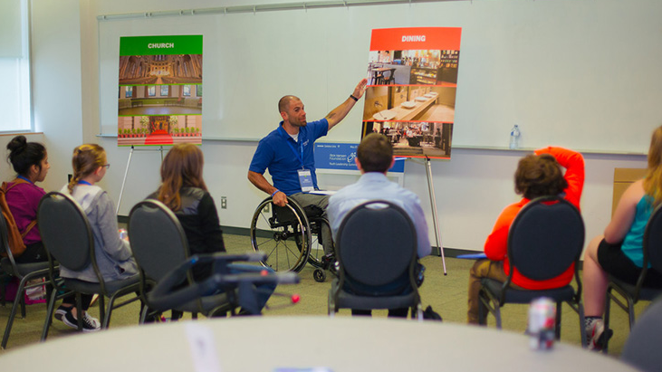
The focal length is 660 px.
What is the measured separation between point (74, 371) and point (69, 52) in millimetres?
7063

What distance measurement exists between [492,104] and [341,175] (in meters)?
1.59

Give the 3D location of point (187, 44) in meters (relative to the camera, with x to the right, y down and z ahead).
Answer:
(-1.48, -1.46, 6.81)

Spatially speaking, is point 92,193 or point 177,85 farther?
point 177,85

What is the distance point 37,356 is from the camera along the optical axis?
157 cm

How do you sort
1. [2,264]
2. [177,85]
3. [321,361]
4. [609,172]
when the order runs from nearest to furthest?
[321,361], [2,264], [609,172], [177,85]

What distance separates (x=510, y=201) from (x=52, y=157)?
5428 mm

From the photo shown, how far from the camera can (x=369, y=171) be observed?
3.19 m

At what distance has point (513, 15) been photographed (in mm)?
5761

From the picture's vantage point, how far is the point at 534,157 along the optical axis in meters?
3.09

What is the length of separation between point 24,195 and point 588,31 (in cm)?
449

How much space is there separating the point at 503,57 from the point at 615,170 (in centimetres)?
134

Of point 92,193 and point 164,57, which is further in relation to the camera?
point 164,57

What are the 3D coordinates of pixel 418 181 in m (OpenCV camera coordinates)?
(0.83, -0.04, 6.27)

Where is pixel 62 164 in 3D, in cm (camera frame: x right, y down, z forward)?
(-325, -26, 793)

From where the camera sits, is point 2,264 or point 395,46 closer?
point 2,264

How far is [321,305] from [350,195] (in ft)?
5.37

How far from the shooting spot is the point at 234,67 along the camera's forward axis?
7.05 metres

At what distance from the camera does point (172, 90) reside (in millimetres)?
6900

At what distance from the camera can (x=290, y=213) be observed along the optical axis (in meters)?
5.03

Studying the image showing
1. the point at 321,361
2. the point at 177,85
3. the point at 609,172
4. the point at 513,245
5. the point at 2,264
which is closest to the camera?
the point at 321,361

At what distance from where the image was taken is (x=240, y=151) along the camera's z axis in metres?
7.11

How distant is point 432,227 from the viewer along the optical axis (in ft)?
20.7
